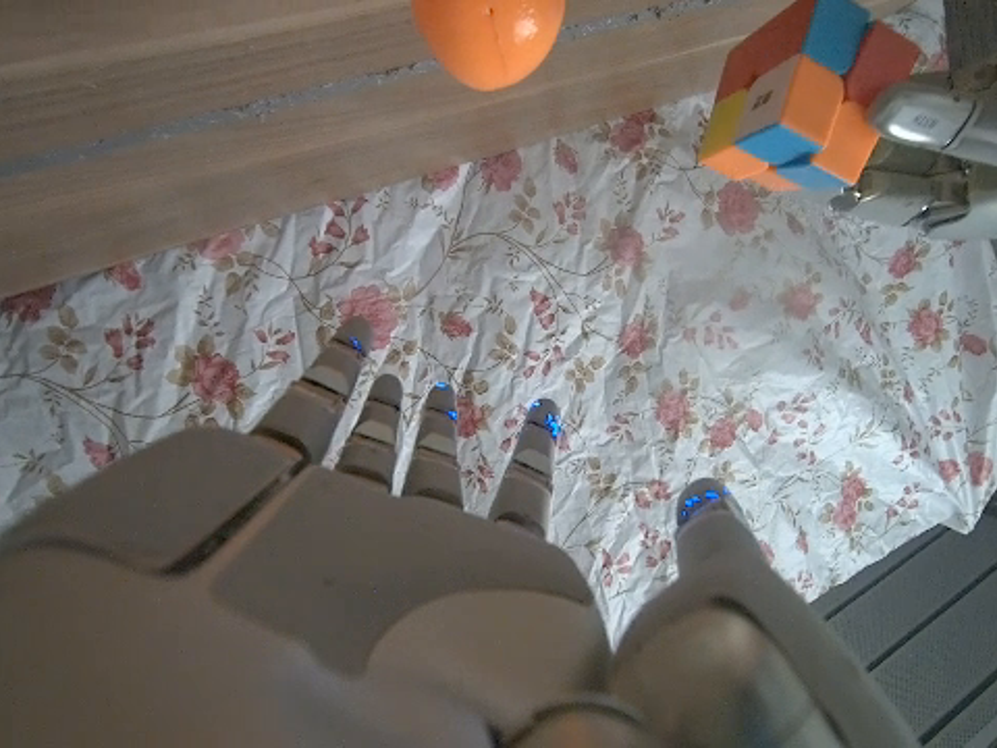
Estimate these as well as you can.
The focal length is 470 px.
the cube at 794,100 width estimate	3.3 centimetres
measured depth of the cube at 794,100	17.5 centimetres
